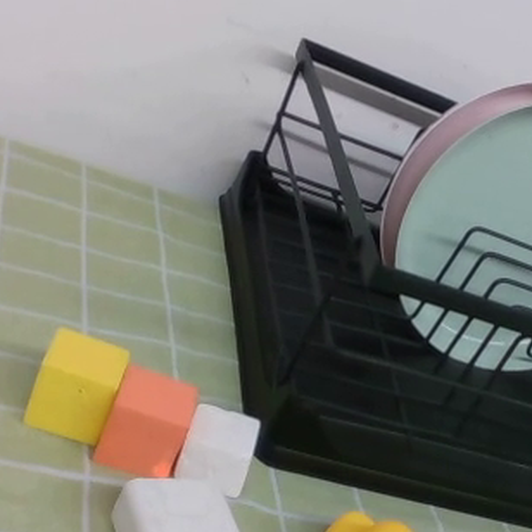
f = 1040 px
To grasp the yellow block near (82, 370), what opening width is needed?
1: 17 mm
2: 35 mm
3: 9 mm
2
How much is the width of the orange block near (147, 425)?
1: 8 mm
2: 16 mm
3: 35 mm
3
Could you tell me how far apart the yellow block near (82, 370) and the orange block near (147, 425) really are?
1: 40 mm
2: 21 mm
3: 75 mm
1
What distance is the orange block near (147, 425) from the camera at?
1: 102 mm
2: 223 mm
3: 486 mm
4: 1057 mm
3
